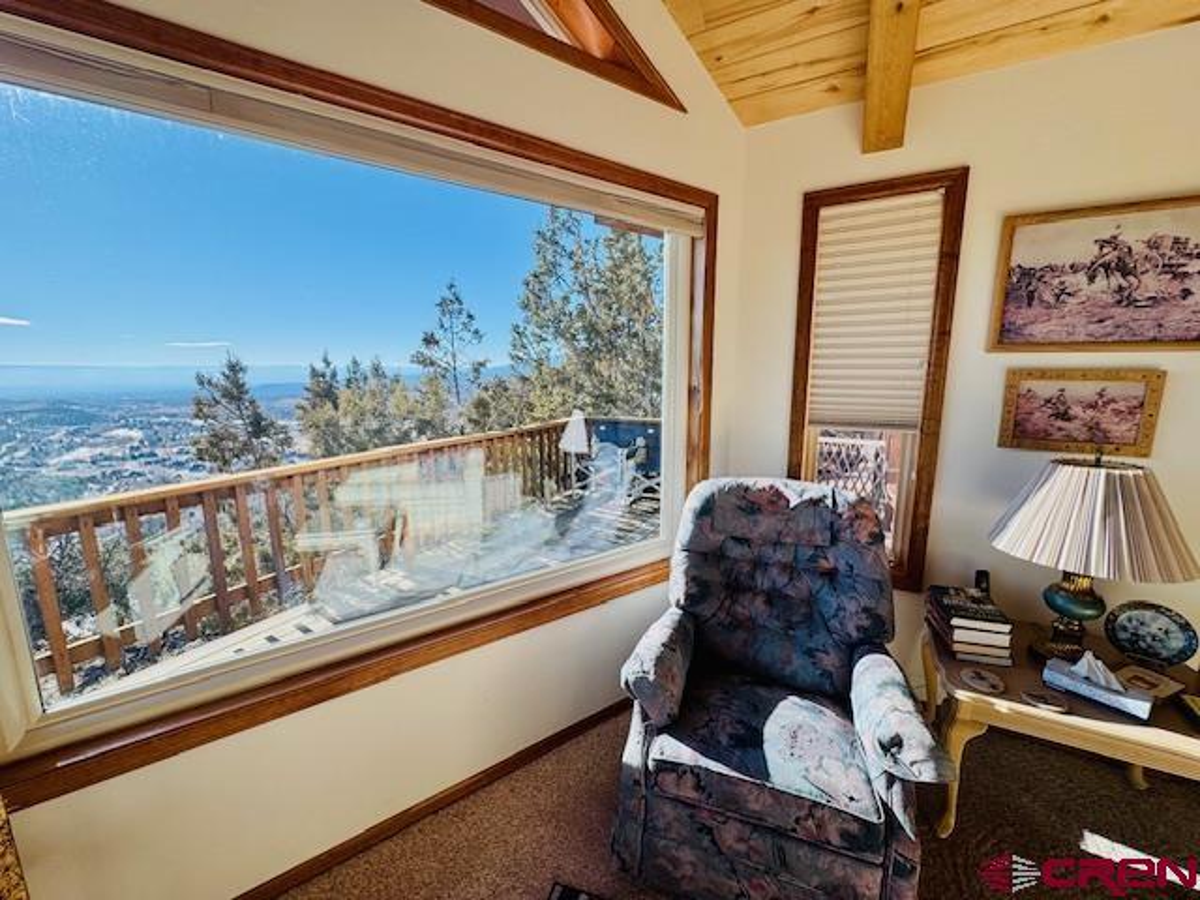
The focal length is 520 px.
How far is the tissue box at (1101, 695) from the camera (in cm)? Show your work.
Endpoints: (1043, 669), (1152, 710)
Real size ~ 31.7 cm
Size in pixels = sqrt((1152 - 1043)**2 + (710 - 669)**2) = 116 px
Distance = focal length * real size / size in pixels = 520 * 31.7 / 116 = 142.1 cm
